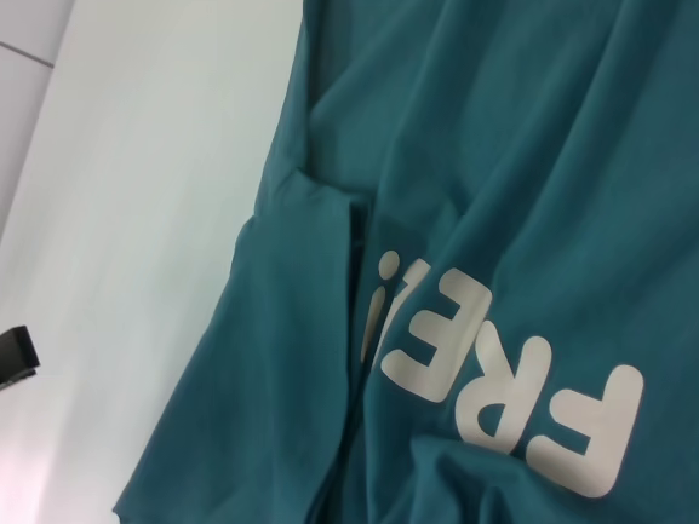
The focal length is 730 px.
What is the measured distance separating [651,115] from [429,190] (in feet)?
0.31

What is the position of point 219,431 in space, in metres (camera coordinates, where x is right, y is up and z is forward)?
(-0.068, -0.089, 0.384)

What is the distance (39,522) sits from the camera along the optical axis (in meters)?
0.54

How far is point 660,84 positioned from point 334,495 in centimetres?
20.7

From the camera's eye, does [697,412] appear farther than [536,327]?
No

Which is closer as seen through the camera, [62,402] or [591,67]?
[591,67]

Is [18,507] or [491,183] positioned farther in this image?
[18,507]

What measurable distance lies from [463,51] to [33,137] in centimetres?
55.0

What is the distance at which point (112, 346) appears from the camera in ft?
1.72

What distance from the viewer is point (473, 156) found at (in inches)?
12.36

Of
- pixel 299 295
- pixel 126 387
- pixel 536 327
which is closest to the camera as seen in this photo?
pixel 536 327

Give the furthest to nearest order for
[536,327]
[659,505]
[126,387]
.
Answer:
[126,387] → [536,327] → [659,505]

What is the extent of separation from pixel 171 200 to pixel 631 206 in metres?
0.34

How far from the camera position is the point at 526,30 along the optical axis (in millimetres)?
312

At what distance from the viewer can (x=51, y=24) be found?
2.471 feet

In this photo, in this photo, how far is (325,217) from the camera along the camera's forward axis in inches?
13.80

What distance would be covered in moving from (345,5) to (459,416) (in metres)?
0.24

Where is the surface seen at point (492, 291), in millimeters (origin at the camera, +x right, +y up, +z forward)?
(56, -11, 289)

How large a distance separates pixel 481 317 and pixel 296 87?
180 millimetres

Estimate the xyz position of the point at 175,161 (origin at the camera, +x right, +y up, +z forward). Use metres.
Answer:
(-0.123, 0.071, 0.521)

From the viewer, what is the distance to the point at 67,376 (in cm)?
56.3

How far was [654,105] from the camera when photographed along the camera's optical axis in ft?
0.85

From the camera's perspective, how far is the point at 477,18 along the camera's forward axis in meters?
0.33
